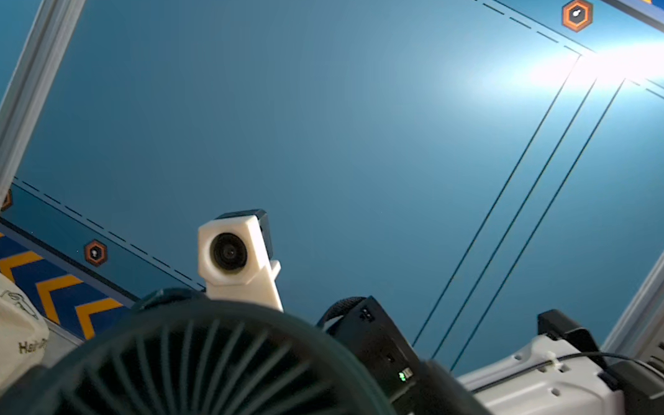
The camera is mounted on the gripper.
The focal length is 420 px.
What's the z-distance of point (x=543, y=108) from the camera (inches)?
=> Somewhere near 28.1 in.
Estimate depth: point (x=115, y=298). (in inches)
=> 27.6 in, roughly.
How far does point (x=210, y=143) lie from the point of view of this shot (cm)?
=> Maybe 66.5 cm.
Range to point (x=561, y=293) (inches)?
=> Point (x=561, y=293) sits about 30.6 in away.
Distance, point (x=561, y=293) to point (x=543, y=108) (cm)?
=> About 27.6 cm.
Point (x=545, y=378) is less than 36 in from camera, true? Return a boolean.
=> true
